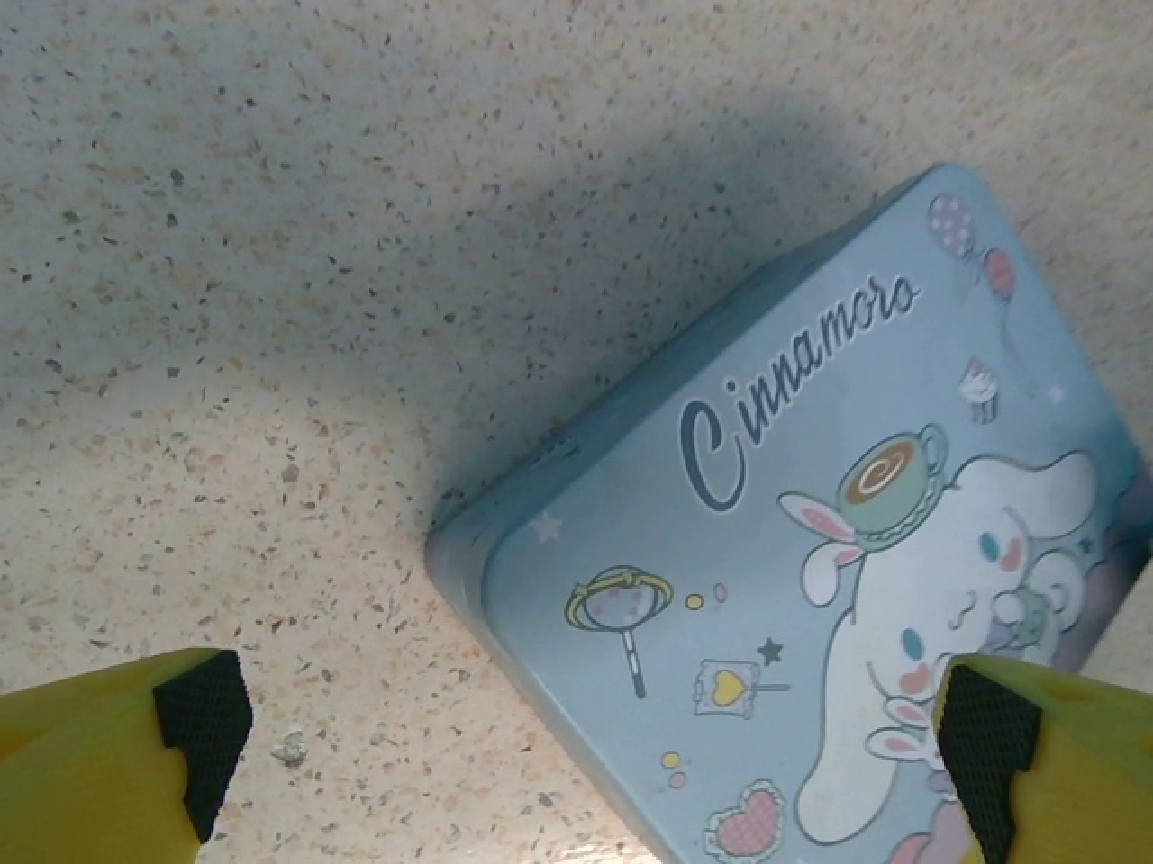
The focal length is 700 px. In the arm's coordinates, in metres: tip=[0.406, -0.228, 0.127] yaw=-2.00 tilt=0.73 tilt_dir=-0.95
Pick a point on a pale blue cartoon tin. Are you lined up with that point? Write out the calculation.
Pale blue cartoon tin: pixel (874, 476)
Going straight down, the gripper lands at: (503, 645)
Offset right in the picture ≈ 0.087 m
Offset up in the picture ≈ 0.032 m
Picture right, in the arm's axes = (cos(yaw), sin(yaw)) = (cos(-2.00), sin(-2.00)) = (-0.416, -0.909)
Picture up, in the arm's axes = (-sin(yaw), cos(yaw)) = (0.909, -0.416)
Move = offset right * picture right + offset up * picture up = 0.087 * (-0.416, -0.909) + 0.032 * (0.909, -0.416) = (-0.007, -0.092) m
Goal = tip + move = (0.406, -0.228) + (-0.007, -0.092) = (0.399, -0.320) m
Length of the move = sqrt((-0.007)^2 + (-0.092)^2) = 0.092 m
Lined up (within 0.02 m)? 0.092 >= 0.02, so no
